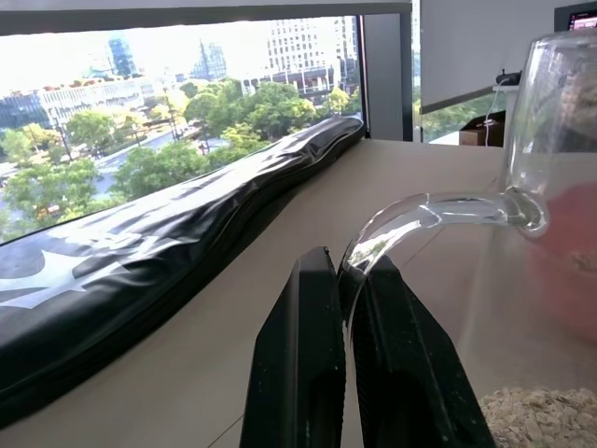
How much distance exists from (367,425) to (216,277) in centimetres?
21.4

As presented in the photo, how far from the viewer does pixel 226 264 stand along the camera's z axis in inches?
11.18

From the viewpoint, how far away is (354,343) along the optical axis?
76 millimetres

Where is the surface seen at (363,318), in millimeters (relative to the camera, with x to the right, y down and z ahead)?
(12, 18, 71)

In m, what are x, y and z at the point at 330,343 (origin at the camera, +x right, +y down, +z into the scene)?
(0.005, 0.019, 0.062)

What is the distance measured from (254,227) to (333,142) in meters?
0.21

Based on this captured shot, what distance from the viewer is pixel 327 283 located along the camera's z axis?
7.4 centimetres

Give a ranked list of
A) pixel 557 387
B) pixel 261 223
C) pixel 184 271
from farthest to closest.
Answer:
pixel 261 223, pixel 184 271, pixel 557 387

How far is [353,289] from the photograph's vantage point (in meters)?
0.08

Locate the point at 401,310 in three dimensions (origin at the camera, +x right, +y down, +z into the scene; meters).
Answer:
(0.018, 0.015, 0.069)

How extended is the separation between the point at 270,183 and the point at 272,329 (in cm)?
31.2

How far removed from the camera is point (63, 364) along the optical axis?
0.20 m

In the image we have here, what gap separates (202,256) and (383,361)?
0.22 metres

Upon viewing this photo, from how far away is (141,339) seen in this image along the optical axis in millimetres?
222

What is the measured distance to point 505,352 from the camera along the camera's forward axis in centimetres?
15.3

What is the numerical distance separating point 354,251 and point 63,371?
7.53 inches

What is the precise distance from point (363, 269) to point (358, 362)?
0.061ft

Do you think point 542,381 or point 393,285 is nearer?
point 393,285

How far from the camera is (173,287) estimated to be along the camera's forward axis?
24.1 cm

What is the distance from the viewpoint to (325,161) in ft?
1.53

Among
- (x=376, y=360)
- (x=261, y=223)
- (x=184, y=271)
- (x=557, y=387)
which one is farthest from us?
(x=261, y=223)

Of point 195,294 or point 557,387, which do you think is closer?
point 557,387

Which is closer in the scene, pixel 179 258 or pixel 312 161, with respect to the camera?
pixel 179 258
